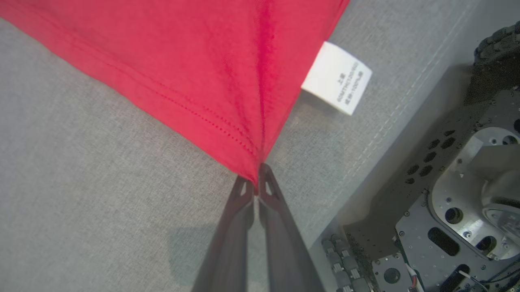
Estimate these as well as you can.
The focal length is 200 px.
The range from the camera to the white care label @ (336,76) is 10.1 centimeters.
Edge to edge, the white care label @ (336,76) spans 2.9 centimeters.
